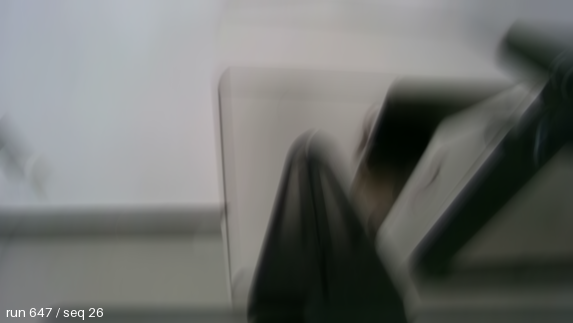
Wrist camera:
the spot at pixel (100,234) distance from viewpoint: 41.3in.
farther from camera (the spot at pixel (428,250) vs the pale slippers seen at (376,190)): The spot at pixel (428,250).
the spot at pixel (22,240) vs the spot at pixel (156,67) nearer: The spot at pixel (156,67).
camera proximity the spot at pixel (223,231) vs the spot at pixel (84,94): The spot at pixel (84,94).
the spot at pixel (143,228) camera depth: 42.4in.
